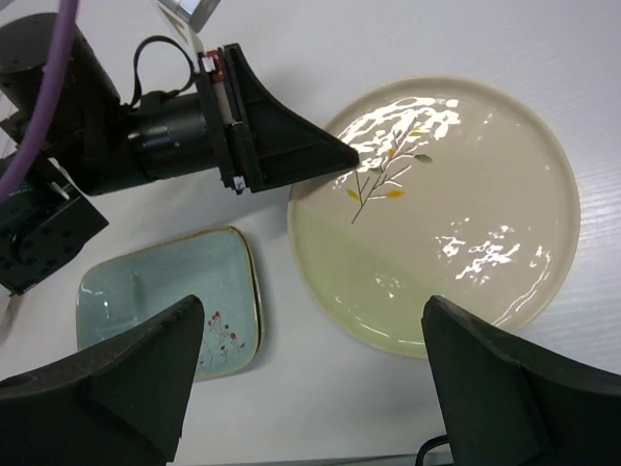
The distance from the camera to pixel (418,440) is 31.7 cm.
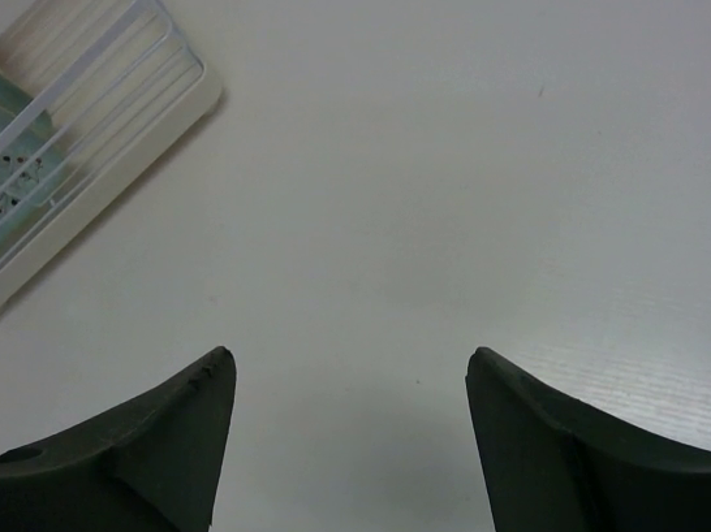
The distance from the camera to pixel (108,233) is 52.0 cm.
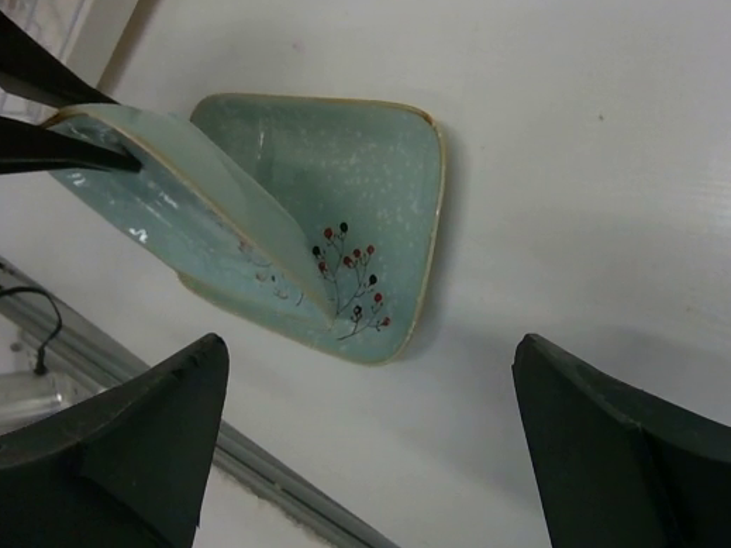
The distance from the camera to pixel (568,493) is 10.8 cm.
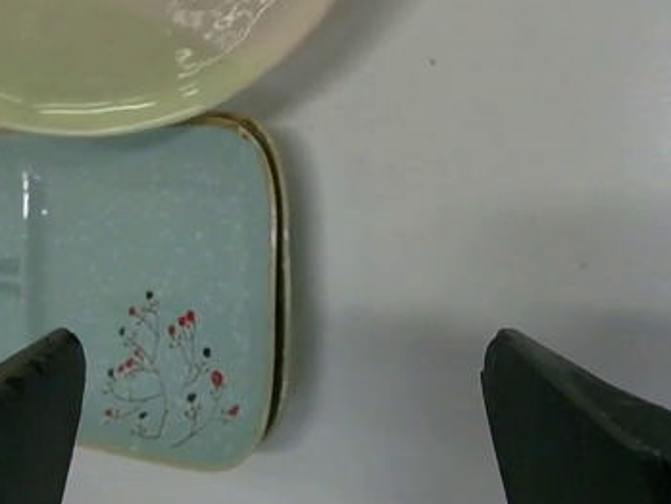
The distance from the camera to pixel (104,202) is 31.9 cm.
